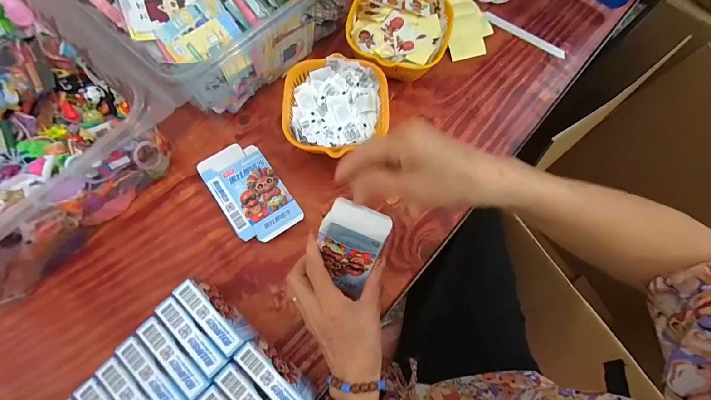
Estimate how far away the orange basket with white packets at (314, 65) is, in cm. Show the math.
Endpoints: (281, 107), (389, 107)
True span ≈ 15.2 cm
Span in the image = 389 - 281 = 108 px
Focal length ≈ 310 px
Depth = focal length × true span / span in the image = 310 × 15.2 / 108 = 43.6 cm
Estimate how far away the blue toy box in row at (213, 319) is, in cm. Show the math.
Endpoints: (184, 280), (241, 345)
True span ≈ 9.8 cm
Span in the image = √((241 - 184)² + (345 - 280)²) = 86 px
Depth = focal length × true span / span in the image = 310 × 9.8 / 86 = 35.3 cm
